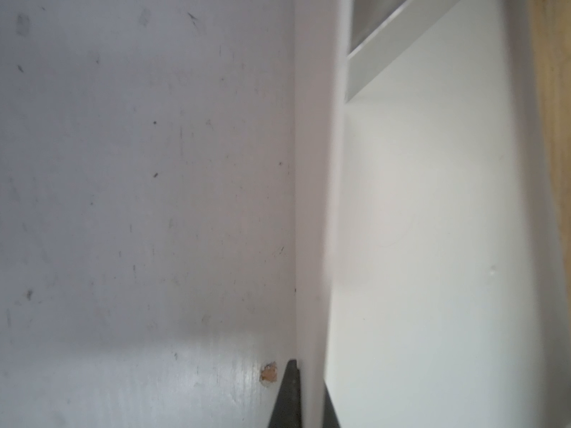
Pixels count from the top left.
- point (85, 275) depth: 10.1 centimeters
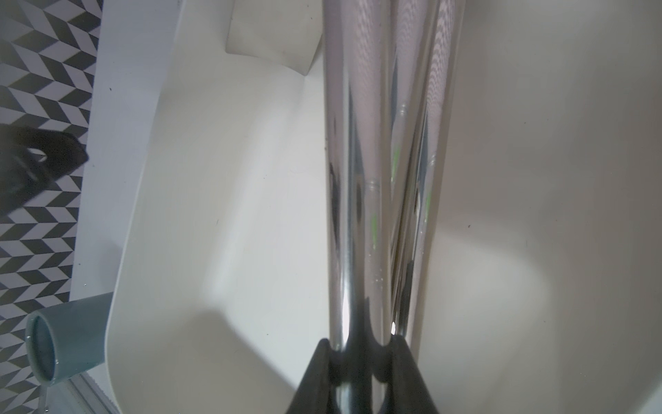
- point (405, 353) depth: 7.7 centimeters
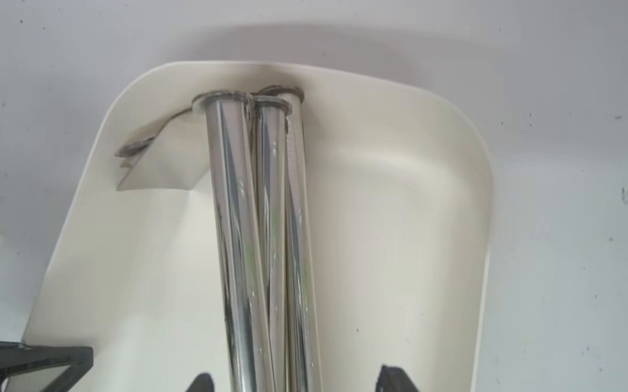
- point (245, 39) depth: 32.9 centimeters
